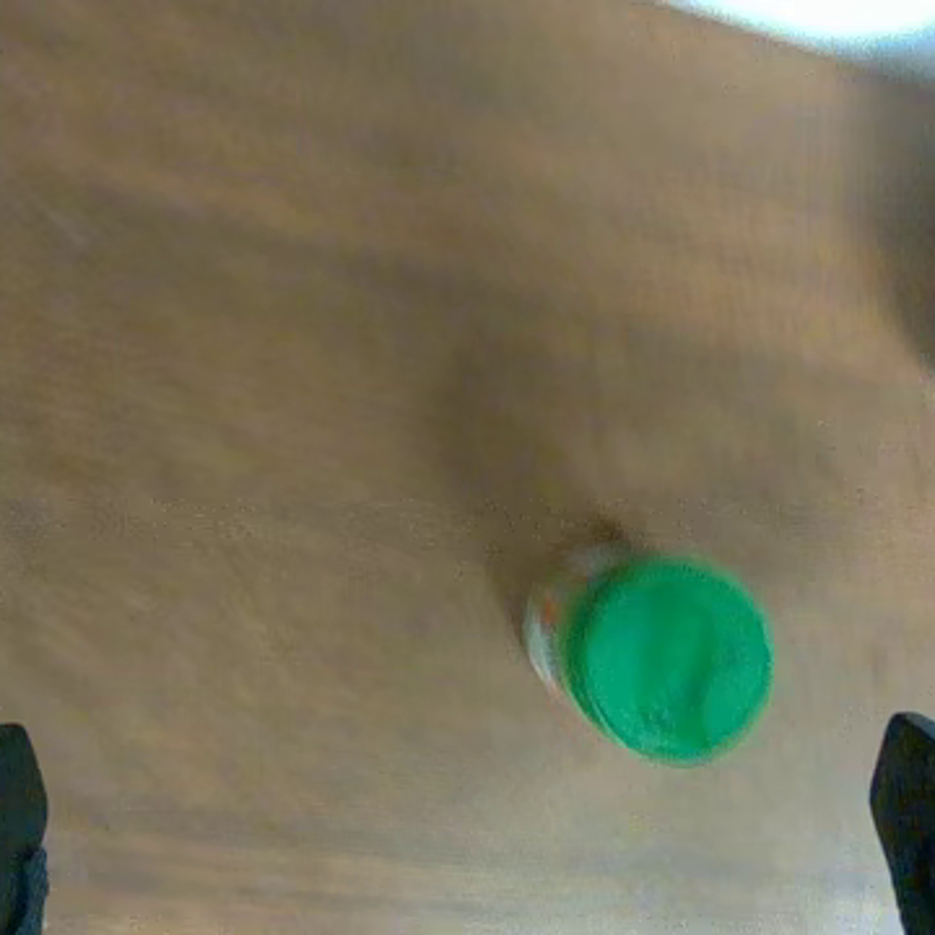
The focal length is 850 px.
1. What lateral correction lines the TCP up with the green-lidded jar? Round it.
Around 0.06 metres right.
